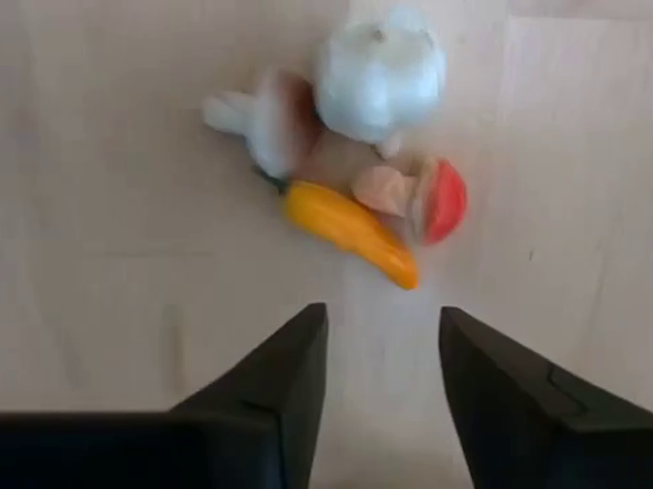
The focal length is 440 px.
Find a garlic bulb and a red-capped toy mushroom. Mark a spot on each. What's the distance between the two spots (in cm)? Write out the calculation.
Garlic bulb: pixel (381, 65), depth: about 10.2 cm
Red-capped toy mushroom: pixel (423, 197), depth: about 12.2 cm
Gap in the image plane: about 3.1 cm
Depth gap = 12.2 - 10.2 = 2.0 cm
Total distance = sqrt(gap in the image plane^2 + depth gap^2) = sqrt(3.1^2 + 2.0^2) = 3.7 cm
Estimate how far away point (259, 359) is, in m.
0.074
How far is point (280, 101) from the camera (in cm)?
11.2
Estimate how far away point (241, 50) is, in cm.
12.6
